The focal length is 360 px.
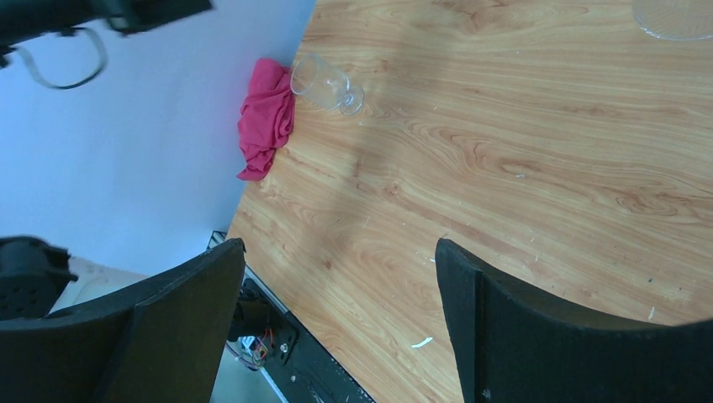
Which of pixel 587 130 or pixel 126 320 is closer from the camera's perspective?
pixel 126 320

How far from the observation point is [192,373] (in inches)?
3.97

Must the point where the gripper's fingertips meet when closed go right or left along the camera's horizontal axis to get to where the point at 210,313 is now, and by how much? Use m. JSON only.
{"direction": "left", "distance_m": 0.039}

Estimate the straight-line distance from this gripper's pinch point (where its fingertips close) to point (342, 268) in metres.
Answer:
0.447

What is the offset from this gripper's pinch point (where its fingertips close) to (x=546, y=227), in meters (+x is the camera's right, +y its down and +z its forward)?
(0.218, 0.011, 0.244)

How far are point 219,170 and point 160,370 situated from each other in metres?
0.825

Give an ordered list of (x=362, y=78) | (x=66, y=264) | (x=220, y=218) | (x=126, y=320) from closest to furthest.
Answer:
(x=126, y=320), (x=66, y=264), (x=362, y=78), (x=220, y=218)

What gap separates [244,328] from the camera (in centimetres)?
62.3

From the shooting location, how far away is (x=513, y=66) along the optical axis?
1.498 feet

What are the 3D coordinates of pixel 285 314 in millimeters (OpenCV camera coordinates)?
(-123, 209, 655)

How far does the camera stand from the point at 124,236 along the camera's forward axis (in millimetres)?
771

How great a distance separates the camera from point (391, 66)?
0.602 metres

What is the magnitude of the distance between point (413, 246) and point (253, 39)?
0.595m

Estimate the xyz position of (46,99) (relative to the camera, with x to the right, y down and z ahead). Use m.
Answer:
(-0.524, -0.171, 0.611)

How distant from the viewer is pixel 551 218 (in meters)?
0.393

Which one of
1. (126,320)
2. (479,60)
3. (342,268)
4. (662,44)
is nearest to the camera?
(126,320)

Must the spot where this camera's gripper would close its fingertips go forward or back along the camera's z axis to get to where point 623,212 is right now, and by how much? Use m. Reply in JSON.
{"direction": "forward", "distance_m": 0.201}

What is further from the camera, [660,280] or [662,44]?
[662,44]

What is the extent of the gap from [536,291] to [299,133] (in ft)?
2.257

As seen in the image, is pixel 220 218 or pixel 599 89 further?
pixel 220 218

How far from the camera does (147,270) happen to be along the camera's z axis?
0.830m

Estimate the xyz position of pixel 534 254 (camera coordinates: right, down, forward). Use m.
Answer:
(0.200, 0.061, 0.397)

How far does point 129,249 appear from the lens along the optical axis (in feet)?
2.589

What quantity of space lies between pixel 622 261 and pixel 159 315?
0.399m

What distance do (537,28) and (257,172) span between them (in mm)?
583

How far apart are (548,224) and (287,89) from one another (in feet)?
1.909

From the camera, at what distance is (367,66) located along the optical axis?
641mm
